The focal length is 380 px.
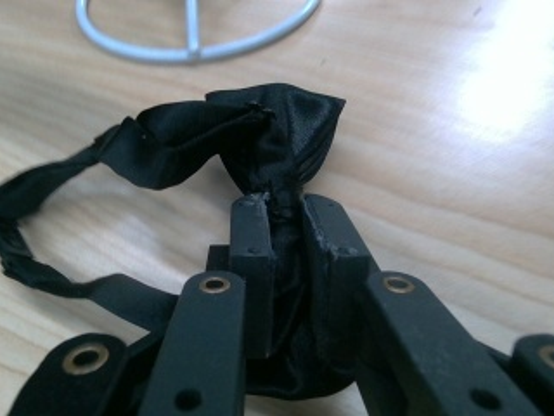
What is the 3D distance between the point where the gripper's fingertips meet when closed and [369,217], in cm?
3.3

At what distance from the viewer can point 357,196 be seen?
0.132 m

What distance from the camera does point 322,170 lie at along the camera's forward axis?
0.138 m

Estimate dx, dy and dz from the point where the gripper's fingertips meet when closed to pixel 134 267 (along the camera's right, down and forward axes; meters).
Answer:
(-0.048, 0.013, 0.006)

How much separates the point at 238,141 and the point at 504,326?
0.091m

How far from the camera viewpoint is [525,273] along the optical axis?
11.6 cm

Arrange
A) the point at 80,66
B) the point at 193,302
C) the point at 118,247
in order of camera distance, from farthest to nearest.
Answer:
1. the point at 80,66
2. the point at 118,247
3. the point at 193,302

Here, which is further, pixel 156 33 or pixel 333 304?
pixel 156 33

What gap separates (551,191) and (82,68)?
20.0 cm

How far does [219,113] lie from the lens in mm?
105

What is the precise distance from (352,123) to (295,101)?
4.3cm

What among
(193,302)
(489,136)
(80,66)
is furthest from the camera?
(80,66)

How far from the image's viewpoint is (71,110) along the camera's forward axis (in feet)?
0.520

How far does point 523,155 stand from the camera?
5.53 inches

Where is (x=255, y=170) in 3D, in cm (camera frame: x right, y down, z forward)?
(-0.6, -1.1, 10.9)

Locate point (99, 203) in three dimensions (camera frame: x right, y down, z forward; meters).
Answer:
(-0.064, -0.002, 0.132)

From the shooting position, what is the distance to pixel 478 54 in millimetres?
171

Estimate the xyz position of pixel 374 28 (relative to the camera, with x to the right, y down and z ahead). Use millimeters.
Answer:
(47, -87, 184)

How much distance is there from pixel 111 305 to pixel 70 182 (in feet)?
0.237

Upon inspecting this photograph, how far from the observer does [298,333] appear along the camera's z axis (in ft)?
0.280

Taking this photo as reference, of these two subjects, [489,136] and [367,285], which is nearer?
[367,285]

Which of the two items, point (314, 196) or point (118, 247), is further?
point (118, 247)

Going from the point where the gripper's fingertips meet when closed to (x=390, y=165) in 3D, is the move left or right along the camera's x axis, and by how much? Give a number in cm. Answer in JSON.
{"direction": "right", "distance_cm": 3.9}

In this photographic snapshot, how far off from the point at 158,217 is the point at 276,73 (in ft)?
0.277

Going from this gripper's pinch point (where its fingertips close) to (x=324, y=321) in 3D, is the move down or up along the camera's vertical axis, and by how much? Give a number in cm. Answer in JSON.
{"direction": "down", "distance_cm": 1.7}

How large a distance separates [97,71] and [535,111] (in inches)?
7.41

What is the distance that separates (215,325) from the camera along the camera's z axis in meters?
0.060
